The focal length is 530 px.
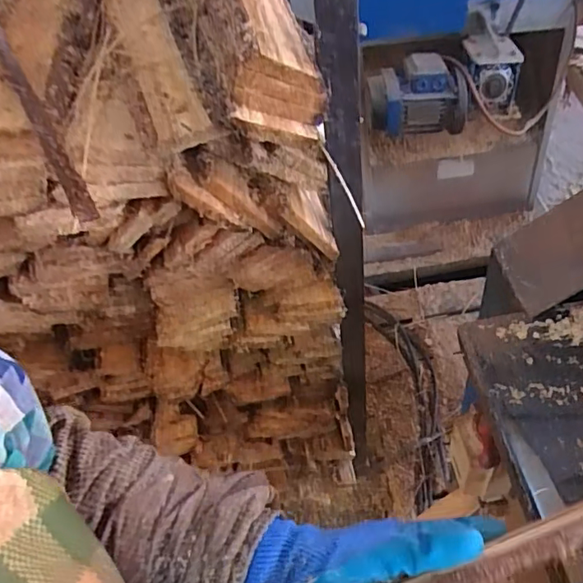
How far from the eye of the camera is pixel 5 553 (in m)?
0.21

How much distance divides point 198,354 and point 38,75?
34.3 centimetres

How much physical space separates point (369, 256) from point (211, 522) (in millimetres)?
1577

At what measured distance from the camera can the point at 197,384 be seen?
76.3 centimetres

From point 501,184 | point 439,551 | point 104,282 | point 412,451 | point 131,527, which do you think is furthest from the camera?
point 501,184

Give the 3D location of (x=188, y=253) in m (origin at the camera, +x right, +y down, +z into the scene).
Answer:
(-0.101, -0.035, 0.644)

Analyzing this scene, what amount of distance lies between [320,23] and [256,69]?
7.4 cm

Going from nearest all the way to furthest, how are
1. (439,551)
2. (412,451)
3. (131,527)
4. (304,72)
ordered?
(439,551), (131,527), (304,72), (412,451)

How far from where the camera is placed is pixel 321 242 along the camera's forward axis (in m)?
0.63

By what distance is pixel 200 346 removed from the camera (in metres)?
0.71

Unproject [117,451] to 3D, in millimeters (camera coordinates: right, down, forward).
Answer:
(-112, 113, 391)

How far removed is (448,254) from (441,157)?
1.075 ft

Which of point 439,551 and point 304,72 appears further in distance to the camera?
point 304,72

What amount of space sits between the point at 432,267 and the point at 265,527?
1.53m

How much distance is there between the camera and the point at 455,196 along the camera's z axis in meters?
1.74

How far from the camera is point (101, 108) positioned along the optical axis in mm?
616

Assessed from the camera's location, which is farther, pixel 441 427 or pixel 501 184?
pixel 501 184

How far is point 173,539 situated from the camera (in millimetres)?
361

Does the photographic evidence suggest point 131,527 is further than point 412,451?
No

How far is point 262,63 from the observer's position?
49.3 cm

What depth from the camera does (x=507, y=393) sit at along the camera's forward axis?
19.20 inches

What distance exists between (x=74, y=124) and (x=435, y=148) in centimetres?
122.4

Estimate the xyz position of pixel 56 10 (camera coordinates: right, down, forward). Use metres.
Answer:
(-0.264, -0.332, 0.790)
